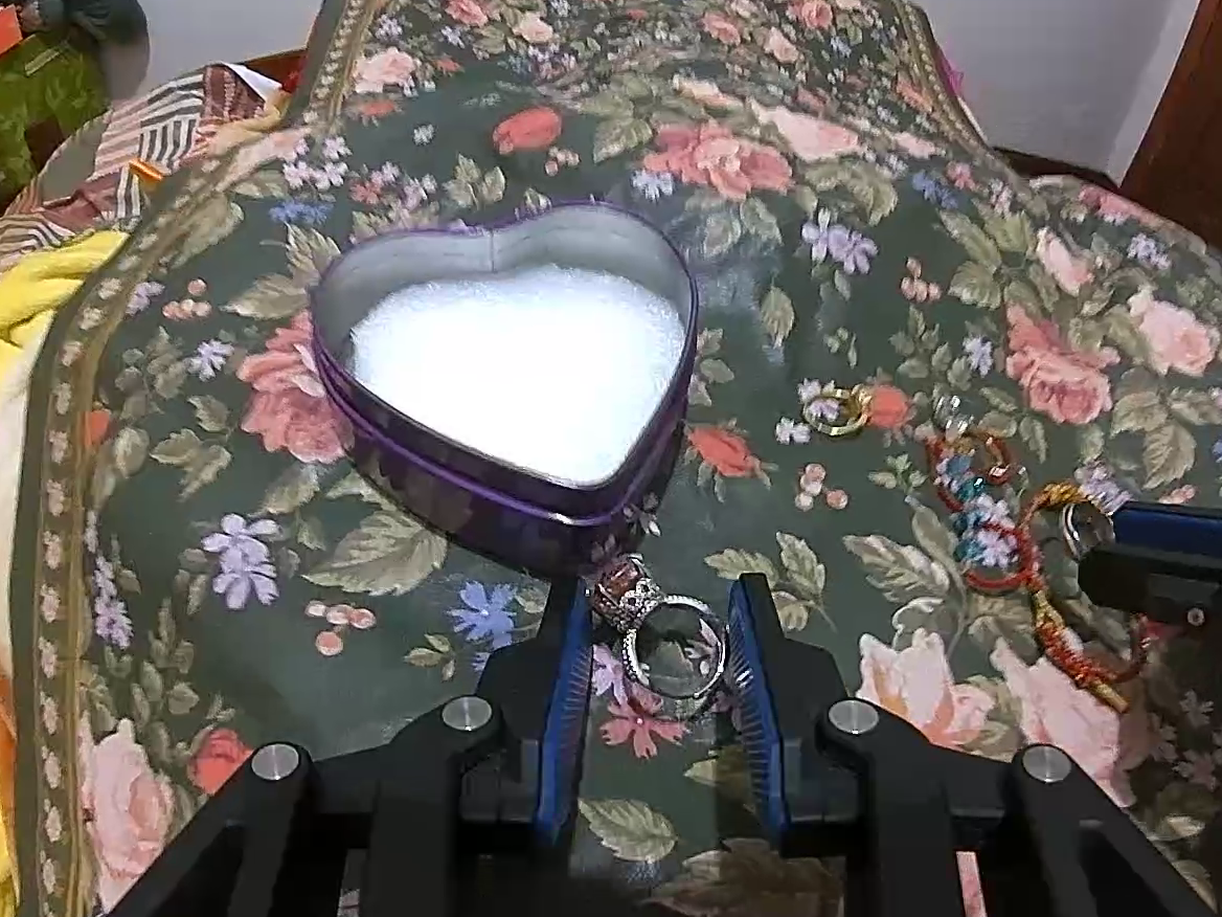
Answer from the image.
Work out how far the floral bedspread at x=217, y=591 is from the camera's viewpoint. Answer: Depth: 117 mm.
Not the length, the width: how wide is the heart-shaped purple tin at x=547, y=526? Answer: About 80 mm.
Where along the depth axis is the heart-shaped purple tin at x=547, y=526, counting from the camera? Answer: The heart-shaped purple tin at x=547, y=526 sits about 128 mm away.
